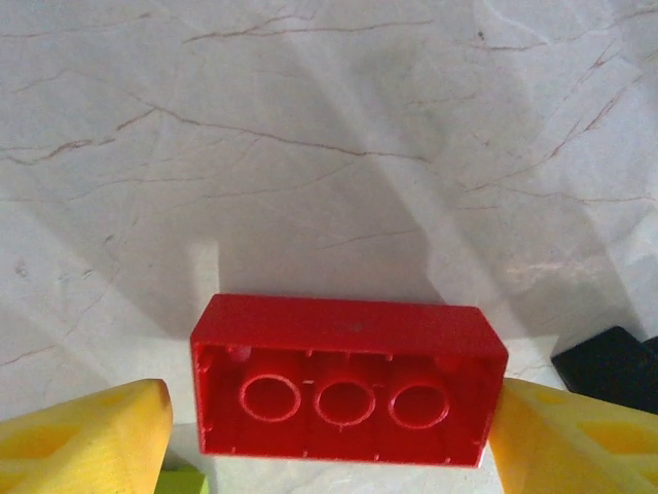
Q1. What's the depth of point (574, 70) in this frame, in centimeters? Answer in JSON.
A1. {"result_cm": 8.1}

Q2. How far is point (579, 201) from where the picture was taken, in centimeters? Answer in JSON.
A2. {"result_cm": 9.1}

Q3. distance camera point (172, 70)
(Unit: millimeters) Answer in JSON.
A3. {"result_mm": 83}

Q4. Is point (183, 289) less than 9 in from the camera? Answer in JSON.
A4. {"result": true}

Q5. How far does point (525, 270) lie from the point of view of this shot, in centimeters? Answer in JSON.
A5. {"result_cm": 9.8}

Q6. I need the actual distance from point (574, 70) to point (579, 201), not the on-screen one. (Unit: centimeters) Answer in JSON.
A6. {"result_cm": 2.8}

